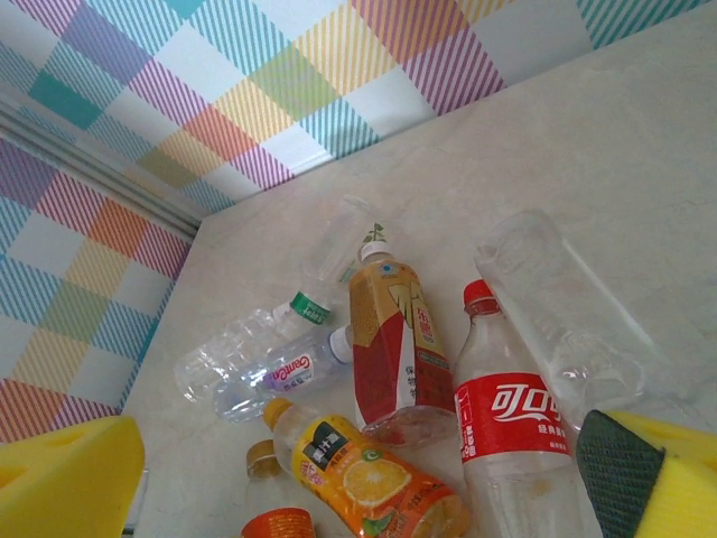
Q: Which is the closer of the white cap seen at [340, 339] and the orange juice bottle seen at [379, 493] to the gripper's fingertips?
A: orange juice bottle
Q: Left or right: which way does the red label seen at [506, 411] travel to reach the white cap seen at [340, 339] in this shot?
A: left
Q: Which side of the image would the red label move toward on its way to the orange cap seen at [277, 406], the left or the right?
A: left
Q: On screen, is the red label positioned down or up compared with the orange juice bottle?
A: up
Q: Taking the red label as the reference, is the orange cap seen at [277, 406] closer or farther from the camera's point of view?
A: farther
